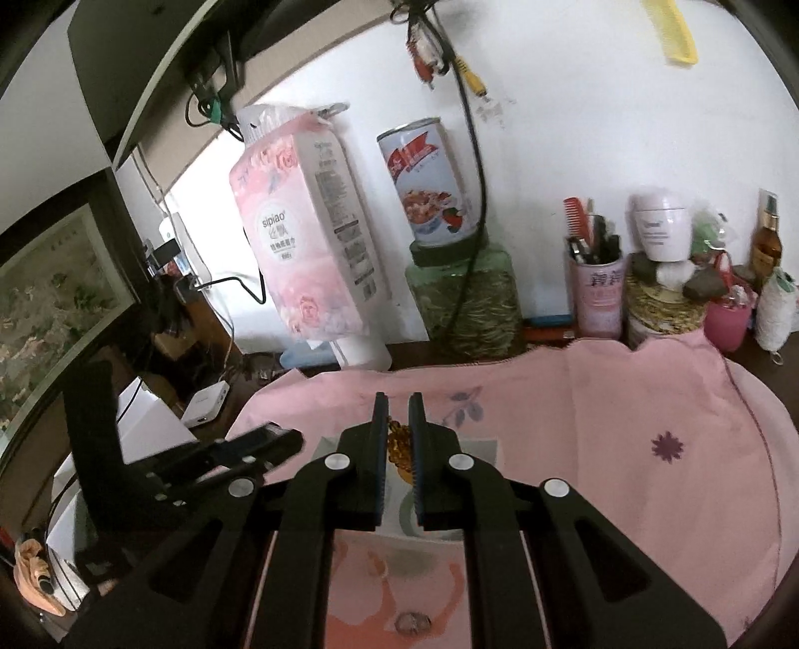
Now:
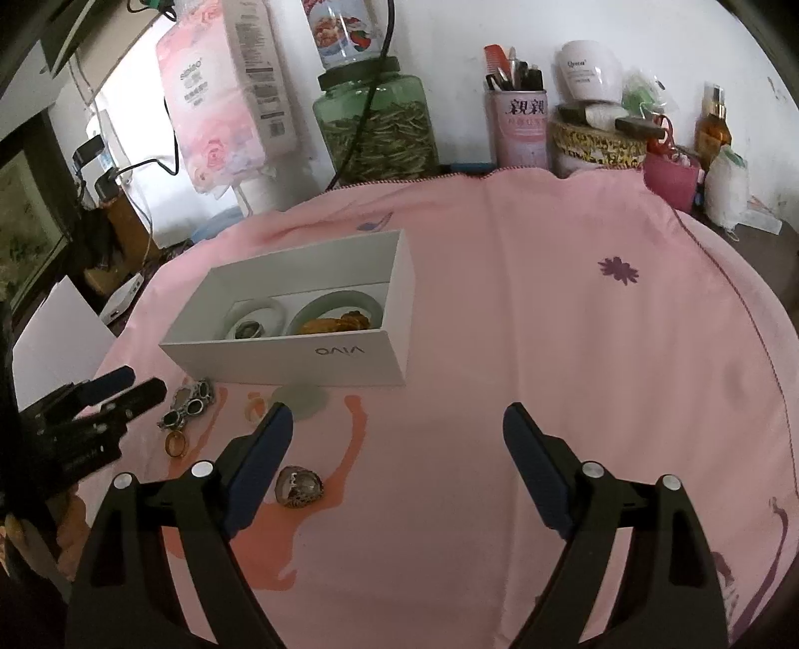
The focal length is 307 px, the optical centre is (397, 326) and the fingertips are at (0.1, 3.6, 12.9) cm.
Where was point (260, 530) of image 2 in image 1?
[379, 647]
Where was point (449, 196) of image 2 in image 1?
[533, 371]
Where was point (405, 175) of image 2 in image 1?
[495, 351]
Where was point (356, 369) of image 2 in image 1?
[457, 543]
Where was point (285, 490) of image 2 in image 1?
[402, 624]
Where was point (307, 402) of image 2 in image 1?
[419, 566]
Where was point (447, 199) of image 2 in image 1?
[531, 374]
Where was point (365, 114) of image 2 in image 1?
[461, 299]
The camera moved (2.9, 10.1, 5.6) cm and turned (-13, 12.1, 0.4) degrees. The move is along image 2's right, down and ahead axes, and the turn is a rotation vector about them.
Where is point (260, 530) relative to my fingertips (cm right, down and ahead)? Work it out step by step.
In image 1: (379, 647)
Lens distortion: too large to triangulate
Estimated depth ~ 12.6 cm
Right of the camera ~ -7.3 cm
Down from the camera ~ 10.9 cm
Offset = (right, down, depth) - fingertips = (-7.3, 10.9, 12.6) - (0.1, 3.6, 12.9) = (-7.4, 7.3, -0.3) cm
Would closing now pinch that exact spot? no
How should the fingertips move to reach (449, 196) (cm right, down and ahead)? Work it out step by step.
In image 1: (533, 371)
Lens distortion: too large to triangulate
Estimated depth ~ 28.2 cm
Right of the camera ~ 5.2 cm
Down from the camera ~ -12.9 cm
Offset = (right, down, depth) - fingertips = (5.2, -12.9, 28.2) - (0.1, 3.6, 12.9) = (5.1, -16.5, 15.3) cm
Would closing now pinch that exact spot? no
